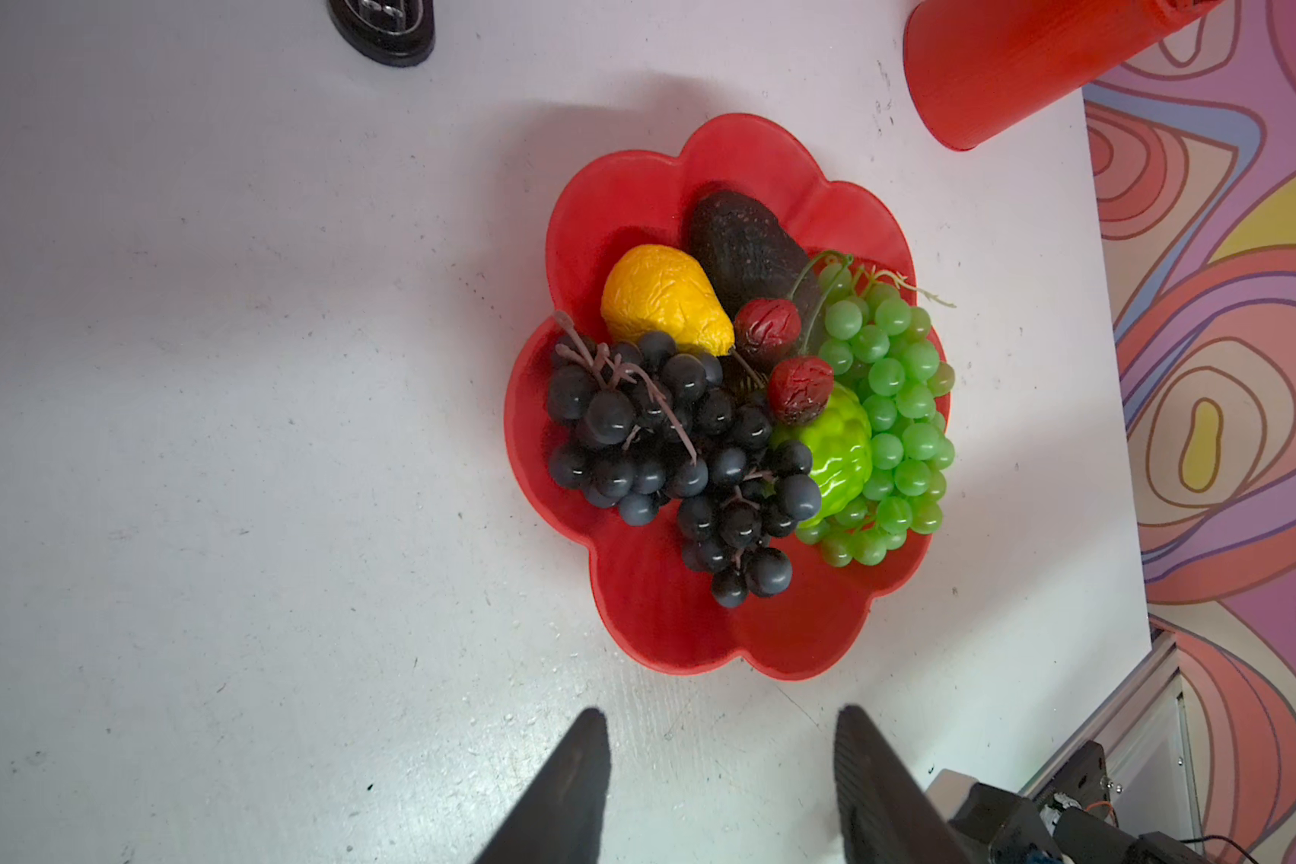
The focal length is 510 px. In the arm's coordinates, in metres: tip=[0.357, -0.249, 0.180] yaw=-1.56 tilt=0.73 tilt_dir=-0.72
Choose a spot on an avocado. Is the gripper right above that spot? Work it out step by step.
Avocado: at (749, 255)
Spot straight below the gripper: (528, 587)
Gap right in the image ≈ 0.085 m
Gap up in the image ≈ 0.144 m
Image right, in the arm's axes = (cos(yaw), sin(yaw)) = (cos(-1.56), sin(-1.56)) = (0.011, -1.000)
Image up, in the arm's axes = (-sin(yaw), cos(yaw)) = (1.000, 0.011)
Move = gap right * image right + gap up * image up = 0.085 * (0.011, -1.000) + 0.144 * (1.000, 0.011) = (0.145, -0.083) m
New position = tip + move = (0.357, -0.249) + (0.145, -0.083) = (0.502, -0.332) m
Distance to move = sqrt(0.145^2 + (-0.083)^2) = 0.167 m
Lined up (within 0.02 m)? 0.167 >= 0.02, so no
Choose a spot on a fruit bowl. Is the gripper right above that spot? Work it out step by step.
Fruit bowl: at (628, 201)
Spot straight below the gripper: (528, 587)
Gap right in the image ≈ 0.030 m
Gap up in the image ≈ 0.161 m
Image right, in the arm's axes = (cos(yaw), sin(yaw)) = (cos(-1.56), sin(-1.56)) = (0.011, -1.000)
Image up, in the arm's axes = (-sin(yaw), cos(yaw)) = (1.000, 0.011)
Move = gap right * image right + gap up * image up = 0.030 * (0.011, -1.000) + 0.161 * (1.000, 0.011) = (0.161, -0.028) m
New position = tip + move = (0.357, -0.249) + (0.161, -0.028) = (0.518, -0.277) m
Distance to move = sqrt(0.161^2 + (-0.028)^2) = 0.163 m
Lined up (within 0.02 m)? 0.163 >= 0.02, so no
